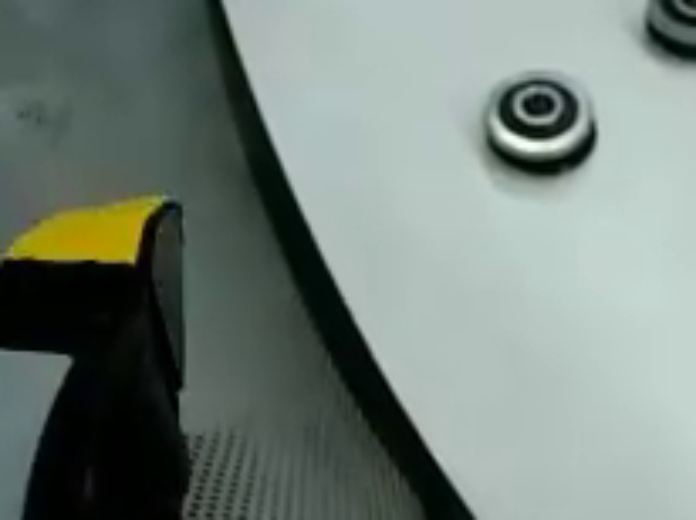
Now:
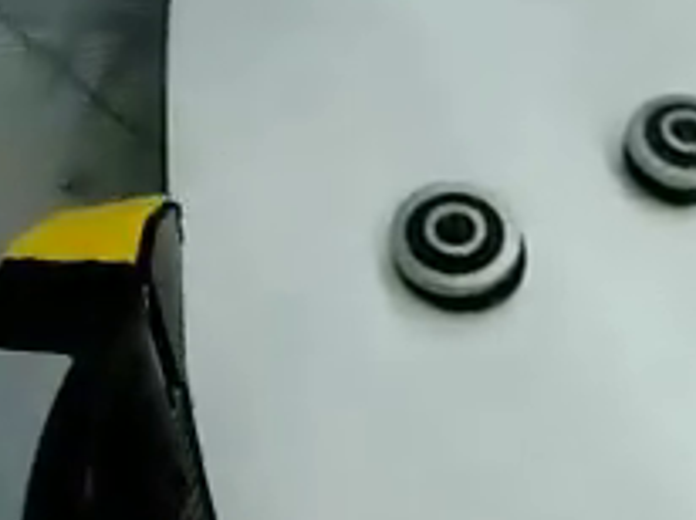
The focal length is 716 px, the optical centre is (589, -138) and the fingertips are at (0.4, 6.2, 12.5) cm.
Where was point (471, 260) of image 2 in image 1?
[555, 128]
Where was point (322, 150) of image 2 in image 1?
[398, 70]
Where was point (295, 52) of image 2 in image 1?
[346, 1]
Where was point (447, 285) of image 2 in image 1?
[539, 151]
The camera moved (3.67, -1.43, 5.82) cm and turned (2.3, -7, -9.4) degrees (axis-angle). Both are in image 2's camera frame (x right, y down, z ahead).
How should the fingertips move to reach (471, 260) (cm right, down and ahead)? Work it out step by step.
Same point in image 1: (555, 128)
Lens distortion: too large to triangulate
Depth by eye ~ 19.2 cm
Right of the camera ~ -3.6 cm
Down from the camera ~ 12.1 cm
From the fingertips = (right, down, depth) - fingertips = (-3.6, 12.1, 19.2) - (0.4, 6.2, 12.5) = (-4.0, 5.9, 6.7) cm
Between the fingers? no
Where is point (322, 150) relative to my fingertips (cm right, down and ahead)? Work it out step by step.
Same point in image 1: (398, 70)
Lens distortion: too large to triangulate
Depth by eye ~ 23.8 cm
Right of the camera ~ -9.9 cm
Down from the camera ~ 10.7 cm
From the fingertips = (right, down, depth) - fingertips = (-9.9, 10.7, 23.8) - (0.4, 6.2, 12.5) = (-10.3, 4.5, 11.3) cm
Between the fingers? no
